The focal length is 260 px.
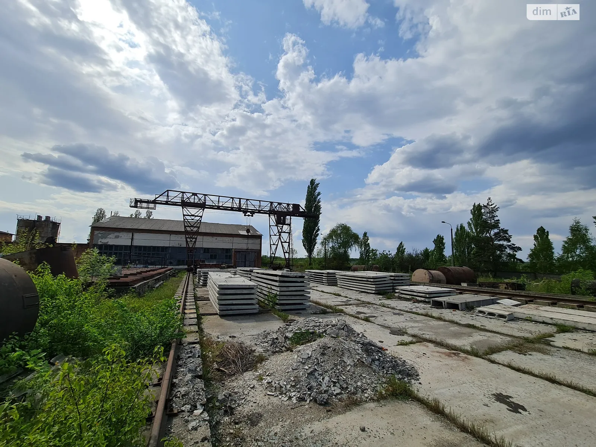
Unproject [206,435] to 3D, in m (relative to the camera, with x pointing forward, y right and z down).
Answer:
(2.62, -0.91, 2.10)

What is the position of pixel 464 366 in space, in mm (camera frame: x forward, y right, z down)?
(4559, 2867, 2463)

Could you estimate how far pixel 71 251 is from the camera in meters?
7.88

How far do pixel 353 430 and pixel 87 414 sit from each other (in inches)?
96.4

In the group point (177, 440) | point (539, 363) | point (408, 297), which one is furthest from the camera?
point (408, 297)

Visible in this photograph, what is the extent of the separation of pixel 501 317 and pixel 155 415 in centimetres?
979

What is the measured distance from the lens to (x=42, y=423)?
1.53 metres

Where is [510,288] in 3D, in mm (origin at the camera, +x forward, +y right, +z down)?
(14258, 11478, 3505)

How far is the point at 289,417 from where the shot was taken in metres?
3.06

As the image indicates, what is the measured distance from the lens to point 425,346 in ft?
18.2

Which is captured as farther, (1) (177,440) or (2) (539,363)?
(2) (539,363)

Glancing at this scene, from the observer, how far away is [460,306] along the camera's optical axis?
9.71m

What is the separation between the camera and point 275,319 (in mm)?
7840

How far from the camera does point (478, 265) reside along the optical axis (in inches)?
1217

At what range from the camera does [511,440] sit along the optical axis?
2717 millimetres

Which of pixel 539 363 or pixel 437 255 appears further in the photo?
pixel 437 255

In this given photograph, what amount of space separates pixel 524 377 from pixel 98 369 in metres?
5.82

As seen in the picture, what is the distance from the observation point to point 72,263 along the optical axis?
7.80m

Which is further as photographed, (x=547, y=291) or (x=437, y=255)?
(x=437, y=255)

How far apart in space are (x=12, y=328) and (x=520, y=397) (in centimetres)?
669

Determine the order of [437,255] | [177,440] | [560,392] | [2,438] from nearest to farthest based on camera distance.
[2,438]
[177,440]
[560,392]
[437,255]

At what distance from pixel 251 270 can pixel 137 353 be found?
10140 mm

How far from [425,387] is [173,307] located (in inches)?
195
